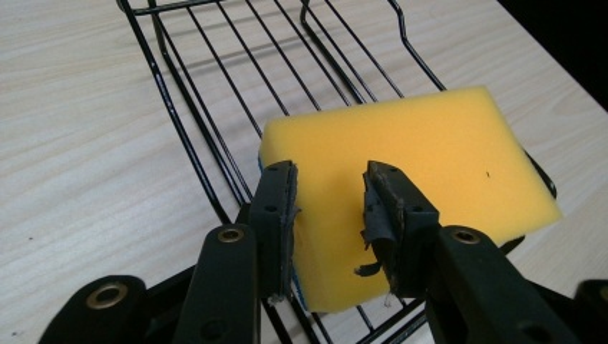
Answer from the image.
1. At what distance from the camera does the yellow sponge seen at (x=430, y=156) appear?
about 136 mm
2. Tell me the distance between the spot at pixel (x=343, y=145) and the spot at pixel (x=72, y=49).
about 177 mm
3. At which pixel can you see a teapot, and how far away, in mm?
not found
